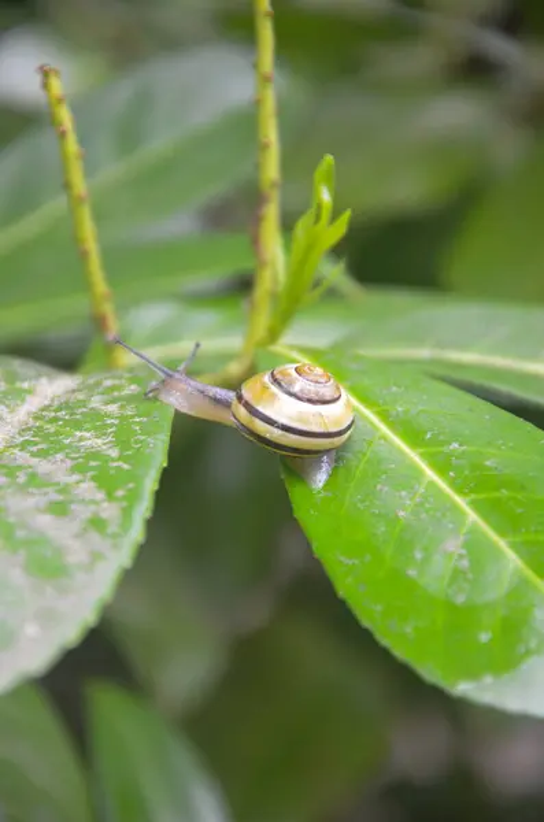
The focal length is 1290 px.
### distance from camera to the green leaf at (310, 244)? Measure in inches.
8.5 in.

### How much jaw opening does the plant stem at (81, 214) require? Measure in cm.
0.3 cm.

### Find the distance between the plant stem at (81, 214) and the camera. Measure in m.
0.221 m.

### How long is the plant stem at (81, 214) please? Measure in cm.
5.3 cm.

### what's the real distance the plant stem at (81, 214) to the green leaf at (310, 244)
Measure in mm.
40 mm.

